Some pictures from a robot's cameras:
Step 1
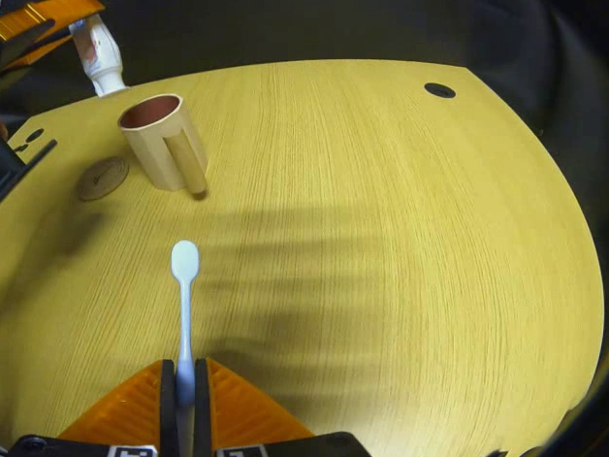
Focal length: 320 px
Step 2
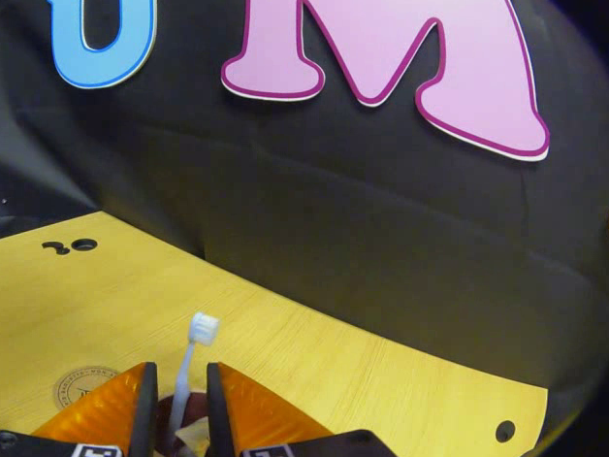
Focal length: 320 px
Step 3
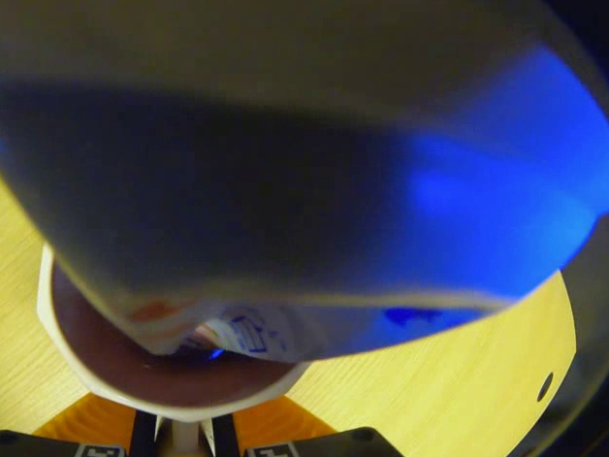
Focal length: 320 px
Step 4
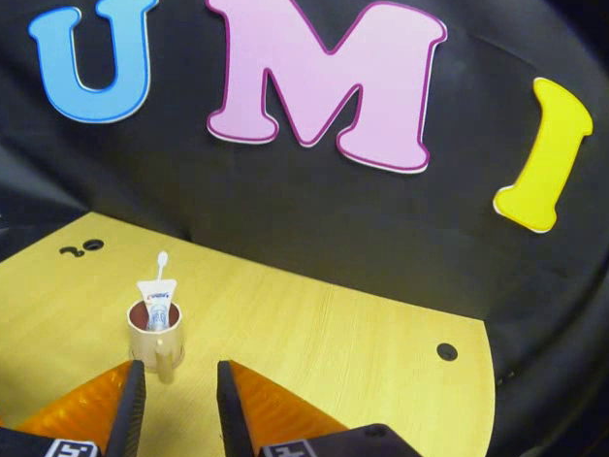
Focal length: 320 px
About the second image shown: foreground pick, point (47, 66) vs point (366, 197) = Point (366, 197).
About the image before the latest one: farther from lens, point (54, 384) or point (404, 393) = Point (404, 393).
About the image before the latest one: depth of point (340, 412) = 174 mm.
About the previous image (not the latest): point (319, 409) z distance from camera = 173 mm.
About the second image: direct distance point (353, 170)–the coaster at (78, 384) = 383 mm.
